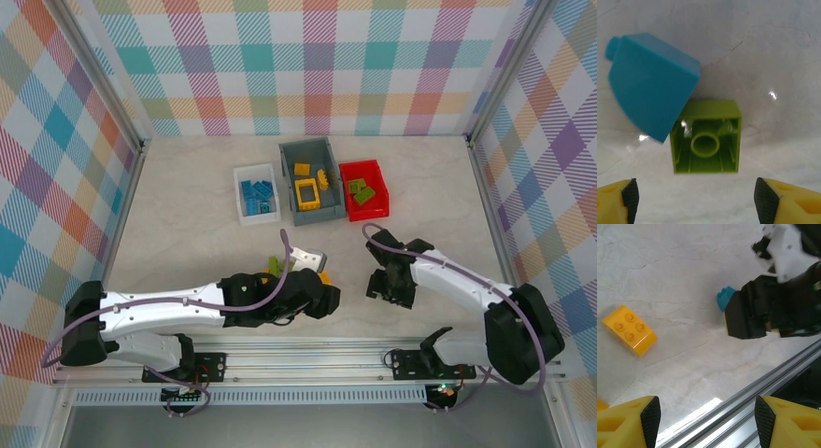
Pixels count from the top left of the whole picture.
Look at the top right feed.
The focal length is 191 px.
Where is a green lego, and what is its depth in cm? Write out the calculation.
Pixel: (706, 138)
Opposite edges: (705, 100), (705, 172)
Apparent size = 172 - 100 = 72 px
Physical size ≈ 3.5 cm
Distance = focal length × physical size / apparent size = 191 × 3.5 / 72 = 9.3 cm
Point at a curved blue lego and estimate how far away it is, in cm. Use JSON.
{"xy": [651, 82], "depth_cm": 6.6}
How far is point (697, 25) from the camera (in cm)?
8.6
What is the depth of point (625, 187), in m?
0.079
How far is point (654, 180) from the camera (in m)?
0.127
